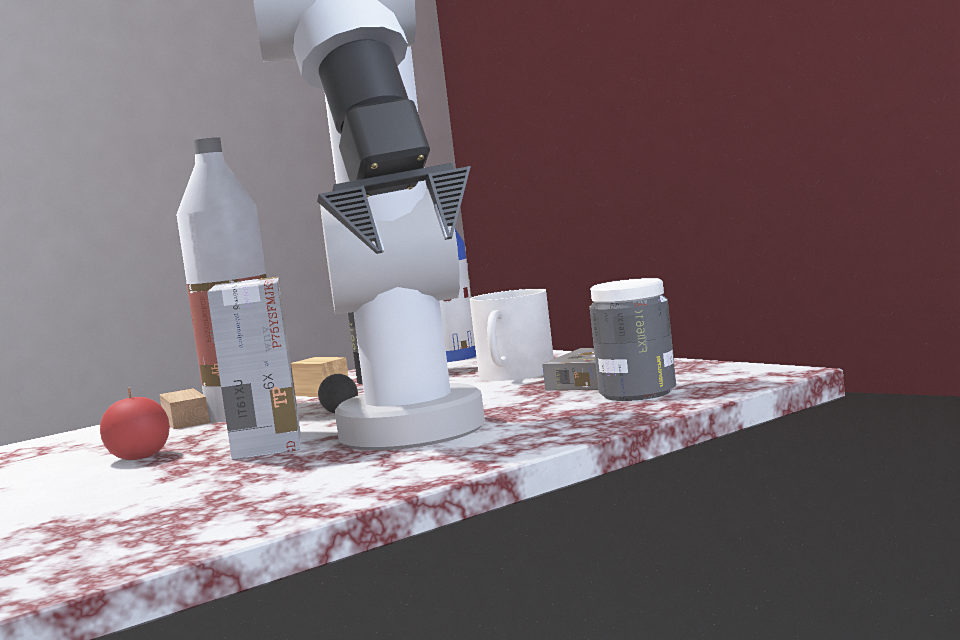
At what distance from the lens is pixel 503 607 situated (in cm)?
274.1

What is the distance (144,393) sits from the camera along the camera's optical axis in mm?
4622

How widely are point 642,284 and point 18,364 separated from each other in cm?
360.5

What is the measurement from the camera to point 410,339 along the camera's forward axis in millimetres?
1084

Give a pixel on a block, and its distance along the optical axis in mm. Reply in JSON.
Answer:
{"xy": [315, 373], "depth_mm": 1403}

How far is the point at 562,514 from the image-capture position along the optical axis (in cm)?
343.2

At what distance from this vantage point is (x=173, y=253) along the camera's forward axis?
15.484 feet

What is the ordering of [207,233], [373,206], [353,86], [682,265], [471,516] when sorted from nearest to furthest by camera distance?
1. [353,86]
2. [471,516]
3. [373,206]
4. [207,233]
5. [682,265]

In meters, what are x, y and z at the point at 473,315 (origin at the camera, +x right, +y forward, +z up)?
(-0.008, 1.384, 0.005)

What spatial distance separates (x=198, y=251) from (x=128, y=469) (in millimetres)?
277

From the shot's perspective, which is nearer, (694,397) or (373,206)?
(373,206)

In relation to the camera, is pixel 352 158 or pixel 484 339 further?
pixel 484 339

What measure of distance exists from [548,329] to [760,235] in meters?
3.565

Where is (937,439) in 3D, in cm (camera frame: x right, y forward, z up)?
(144.6, 376.3, -37.8)

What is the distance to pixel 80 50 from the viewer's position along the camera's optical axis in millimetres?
4440

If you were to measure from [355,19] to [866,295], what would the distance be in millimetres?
3980

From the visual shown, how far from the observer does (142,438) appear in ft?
3.726

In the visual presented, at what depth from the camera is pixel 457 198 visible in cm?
85.1
